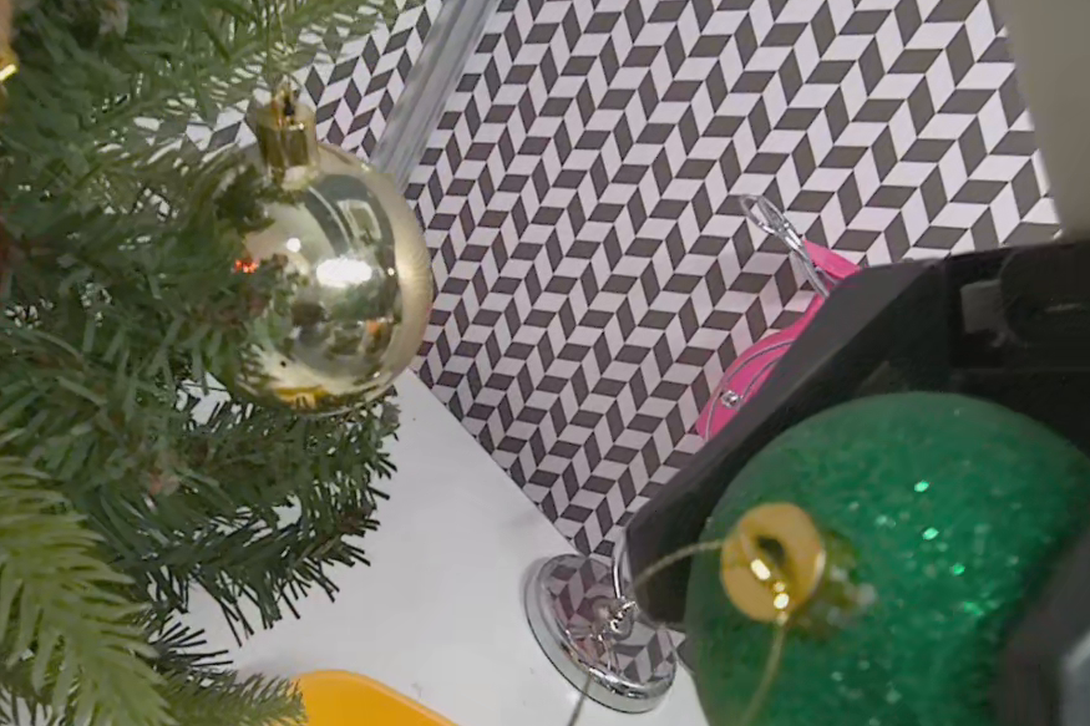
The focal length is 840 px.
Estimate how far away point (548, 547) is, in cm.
78.8
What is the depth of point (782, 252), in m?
0.717
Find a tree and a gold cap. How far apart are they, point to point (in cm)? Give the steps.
Tree: at (62, 547), depth ≈ 13.7 cm
Gold cap: at (774, 559), depth ≈ 9.6 cm
Gap across the image ≈ 10.3 cm
Depth gap = 13.7 − 9.6 = 4.1 cm
Distance = √(gap across the image² + depth gap²) = √(10.3² + 4.1²) = 11.1 cm
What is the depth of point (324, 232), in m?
0.176
